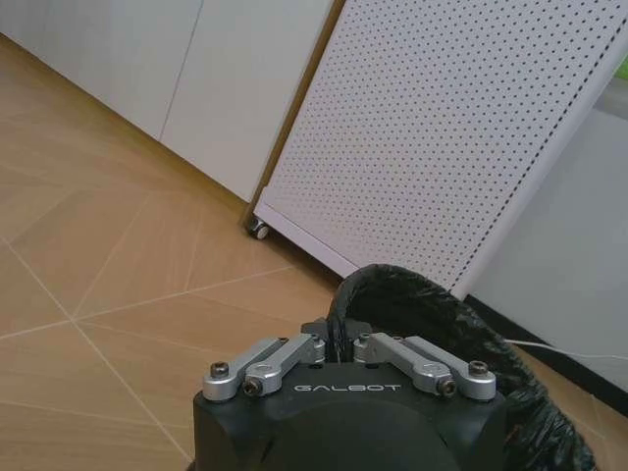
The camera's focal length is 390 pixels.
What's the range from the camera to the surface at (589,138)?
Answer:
1058 mm
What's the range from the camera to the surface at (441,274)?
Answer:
809 mm
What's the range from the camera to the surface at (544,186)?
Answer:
1119 mm
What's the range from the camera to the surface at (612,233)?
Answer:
1049 mm
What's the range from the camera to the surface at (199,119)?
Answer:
1107 mm
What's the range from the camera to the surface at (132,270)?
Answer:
695 mm
